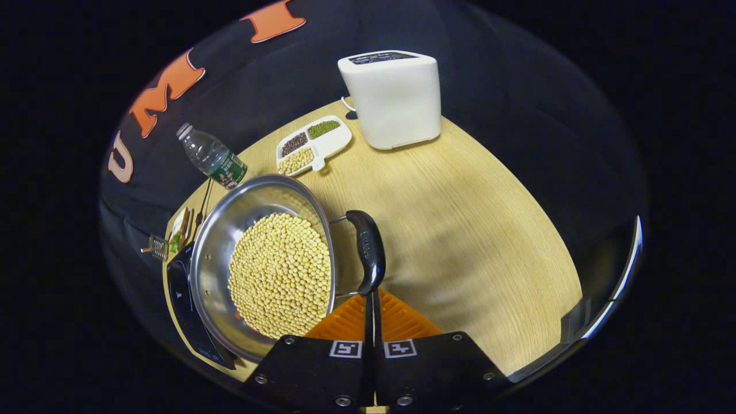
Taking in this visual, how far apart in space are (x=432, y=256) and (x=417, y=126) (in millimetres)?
187

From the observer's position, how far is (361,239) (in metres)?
0.123

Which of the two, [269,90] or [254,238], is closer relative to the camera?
[254,238]

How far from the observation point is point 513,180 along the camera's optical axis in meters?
0.188

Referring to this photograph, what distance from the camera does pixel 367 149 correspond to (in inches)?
10.98

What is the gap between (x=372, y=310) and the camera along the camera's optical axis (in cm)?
10.4

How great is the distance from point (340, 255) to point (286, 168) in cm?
19.7

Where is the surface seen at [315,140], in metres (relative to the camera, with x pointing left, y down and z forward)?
(0.098, -0.150, 0.306)

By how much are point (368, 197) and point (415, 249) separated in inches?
3.74

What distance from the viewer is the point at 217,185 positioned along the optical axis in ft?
1.273

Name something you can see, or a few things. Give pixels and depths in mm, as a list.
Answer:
- wooden table [471, 230]: 176 mm
- pot [261, 261]: 219 mm

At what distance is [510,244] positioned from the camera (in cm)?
15.5

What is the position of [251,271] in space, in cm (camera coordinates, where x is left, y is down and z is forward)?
(17.2, 9.9, 21.6)

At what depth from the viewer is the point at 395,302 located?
113 mm

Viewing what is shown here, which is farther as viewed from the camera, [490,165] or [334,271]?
[490,165]

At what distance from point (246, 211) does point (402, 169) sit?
251mm

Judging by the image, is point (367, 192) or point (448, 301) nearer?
point (448, 301)

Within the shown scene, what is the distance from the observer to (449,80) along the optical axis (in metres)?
0.417
